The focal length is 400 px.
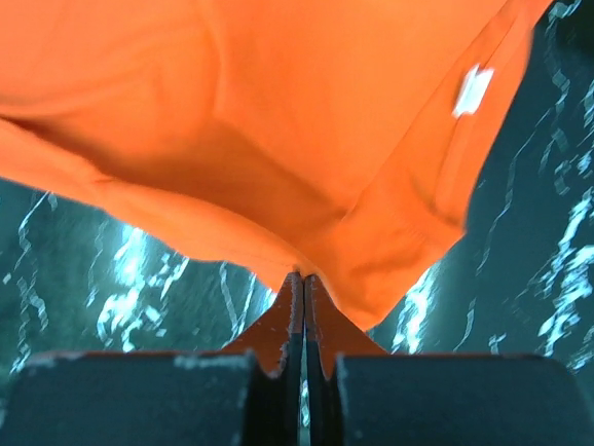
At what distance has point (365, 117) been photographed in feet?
0.905

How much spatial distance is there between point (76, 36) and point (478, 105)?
26.9cm

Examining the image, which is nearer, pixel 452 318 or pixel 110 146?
pixel 110 146

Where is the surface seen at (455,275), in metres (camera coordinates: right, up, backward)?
(0.126, -0.042, -0.315)

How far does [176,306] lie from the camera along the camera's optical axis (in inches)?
12.38

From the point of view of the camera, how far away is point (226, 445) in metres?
0.031

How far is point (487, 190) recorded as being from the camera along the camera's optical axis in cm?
30.0

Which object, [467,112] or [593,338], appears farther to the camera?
[593,338]

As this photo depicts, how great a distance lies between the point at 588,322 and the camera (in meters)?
0.327

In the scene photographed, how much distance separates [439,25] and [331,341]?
25.3 cm

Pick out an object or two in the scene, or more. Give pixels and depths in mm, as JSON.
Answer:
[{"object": "white neck label", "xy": [475, 89], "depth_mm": 270}]

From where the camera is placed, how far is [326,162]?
28.3cm

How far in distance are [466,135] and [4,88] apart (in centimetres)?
31.1

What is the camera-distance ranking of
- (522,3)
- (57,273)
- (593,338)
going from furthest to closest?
(593,338)
(57,273)
(522,3)

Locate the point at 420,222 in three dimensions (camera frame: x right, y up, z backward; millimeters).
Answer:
(90, 0, -290)

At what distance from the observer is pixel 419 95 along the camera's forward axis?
273mm

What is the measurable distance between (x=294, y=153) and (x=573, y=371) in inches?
11.97

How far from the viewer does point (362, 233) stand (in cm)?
29.6
